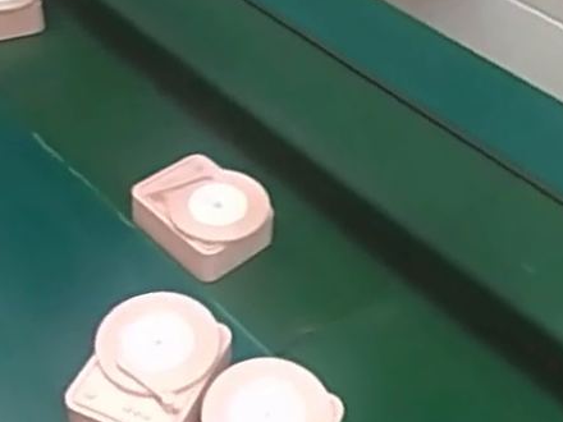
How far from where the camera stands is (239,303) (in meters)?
0.855

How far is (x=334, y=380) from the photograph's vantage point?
0.798 metres

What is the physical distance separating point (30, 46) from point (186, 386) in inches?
29.65

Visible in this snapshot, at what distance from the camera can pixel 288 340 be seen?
0.825m

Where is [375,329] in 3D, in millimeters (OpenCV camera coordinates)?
(90, 112, 847)

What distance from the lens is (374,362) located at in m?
0.819

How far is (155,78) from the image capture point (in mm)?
1263

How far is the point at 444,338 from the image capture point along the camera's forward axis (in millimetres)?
850

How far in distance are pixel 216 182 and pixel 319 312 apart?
0.558 feet

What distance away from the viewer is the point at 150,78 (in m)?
1.269

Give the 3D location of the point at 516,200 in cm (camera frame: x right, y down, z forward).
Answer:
(26.9, -1.3, 100.4)

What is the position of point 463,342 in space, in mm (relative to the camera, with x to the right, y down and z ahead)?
(174, 125, 850)

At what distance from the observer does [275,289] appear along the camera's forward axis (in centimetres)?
87.9

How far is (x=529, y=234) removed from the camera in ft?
3.140
